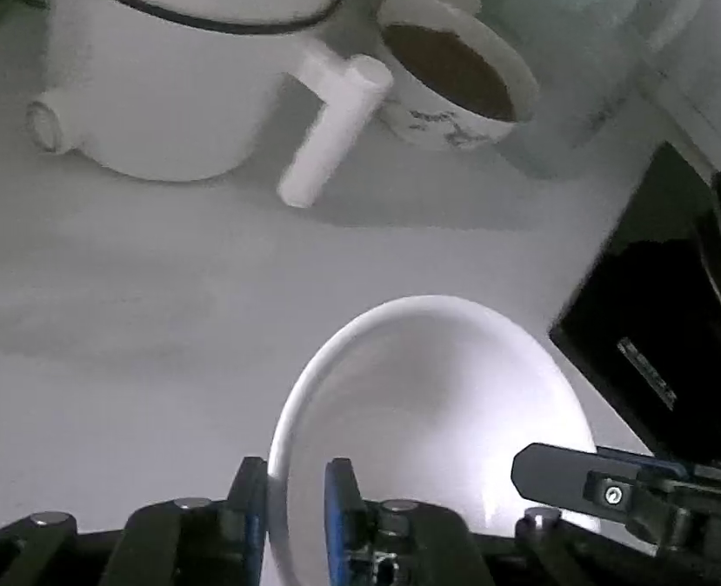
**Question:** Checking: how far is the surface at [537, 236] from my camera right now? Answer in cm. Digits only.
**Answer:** 53.1

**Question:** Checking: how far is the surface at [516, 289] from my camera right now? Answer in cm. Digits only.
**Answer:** 48.4

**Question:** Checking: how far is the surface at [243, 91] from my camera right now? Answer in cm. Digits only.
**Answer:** 34.3

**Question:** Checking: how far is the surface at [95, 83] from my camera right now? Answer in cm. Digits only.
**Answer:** 32.2

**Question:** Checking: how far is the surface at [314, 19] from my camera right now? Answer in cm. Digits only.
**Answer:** 32.8

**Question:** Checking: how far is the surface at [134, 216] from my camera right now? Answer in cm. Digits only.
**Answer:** 37.1

